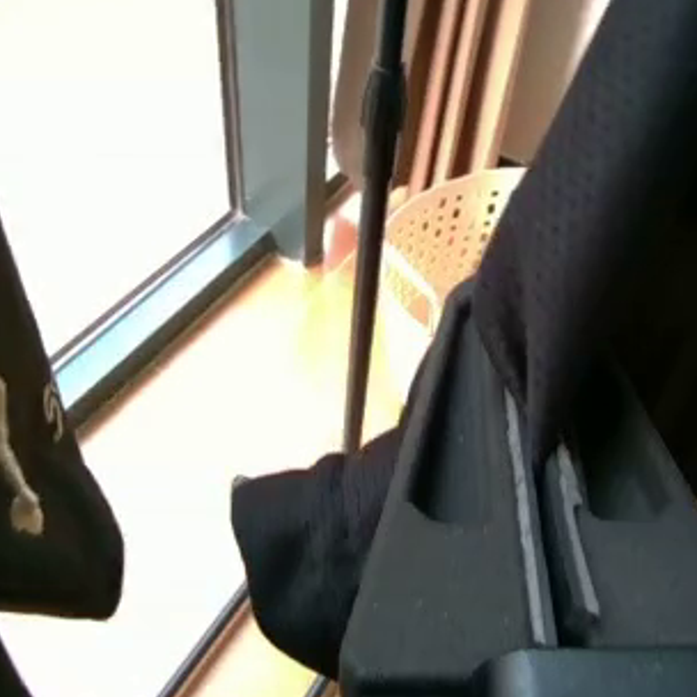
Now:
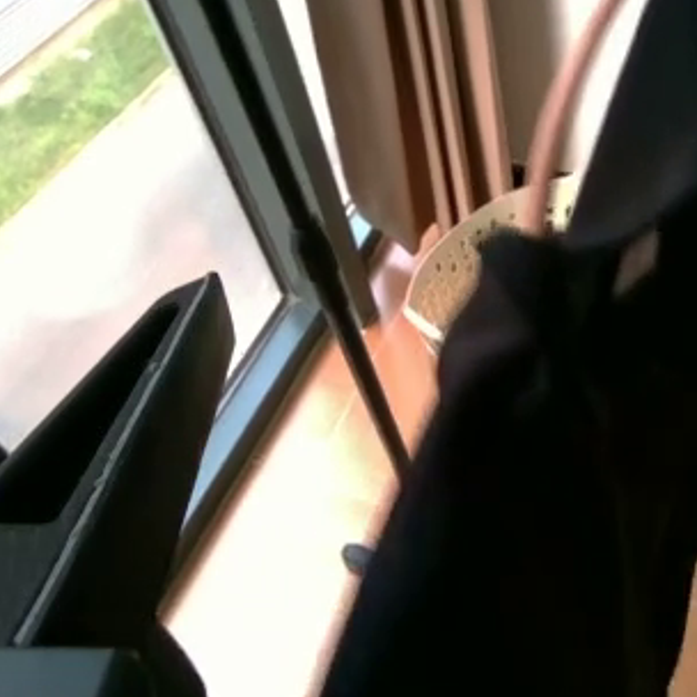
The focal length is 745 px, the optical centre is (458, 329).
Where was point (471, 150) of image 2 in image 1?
[465, 123]
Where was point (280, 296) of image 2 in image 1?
[228, 209]
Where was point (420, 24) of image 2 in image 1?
out of view
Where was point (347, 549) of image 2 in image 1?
[233, 485]
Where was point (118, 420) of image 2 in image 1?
on the gripper
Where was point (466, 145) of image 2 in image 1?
[462, 117]
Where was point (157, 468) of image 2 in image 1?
on the gripper
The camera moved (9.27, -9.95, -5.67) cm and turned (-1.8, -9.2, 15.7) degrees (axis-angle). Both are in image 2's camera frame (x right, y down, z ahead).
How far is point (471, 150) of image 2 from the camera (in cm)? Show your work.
Same point in image 1: (465, 123)
Lens distortion: small
Without the rotation = (465, 123) rotated by (1.8, 9.2, -15.7) degrees = (524, 85)
Shift in y = 85 - 150 = -65 px
Pixels from centre = 85 - 329 = -244 px
Depth = (focal length · move down - pixels from centre · move ahead) / shift = (745 · (-9.95) - (-244) · (-5.67)) / (-65) = (-7412.75 - 1383.48) / (-65) = -8796.23 / (-65) = 135.3 cm
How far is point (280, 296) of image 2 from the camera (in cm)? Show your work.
Same point in image 1: (228, 209)
Lens distortion: small
Without the rotation = (228, 209) rotated by (1.8, 9.2, -15.7) degrees = (326, 239)
Shift in y = 239 - 296 = -57 px
Pixels from centre = 239 - 329 = -90 px
Depth = (focal length · move down - pixels from centre · move ahead) / shift = (745 · (-9.95) - (-90) · (-5.67)) / (-57) = (-7412.75 - 510.3) / (-57) = -7923.05 / (-57) = 139.0 cm
